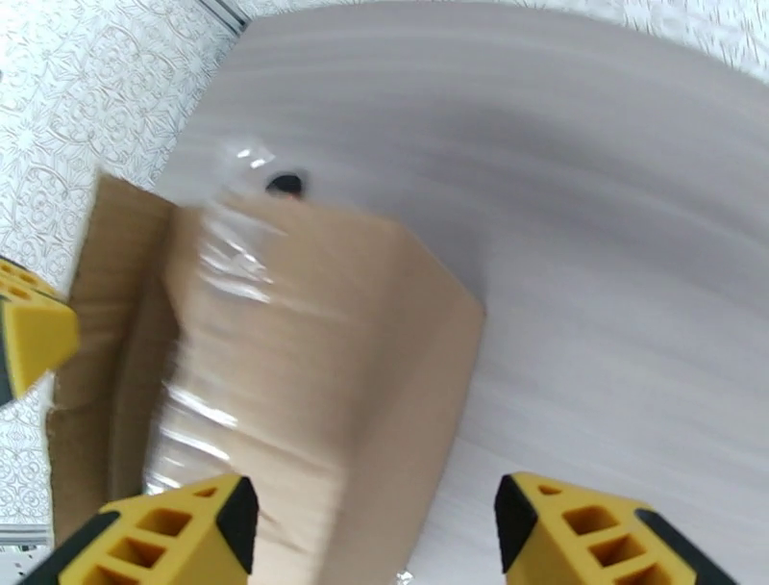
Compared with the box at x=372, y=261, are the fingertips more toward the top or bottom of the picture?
bottom
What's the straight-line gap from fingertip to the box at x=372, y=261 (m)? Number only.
0.071
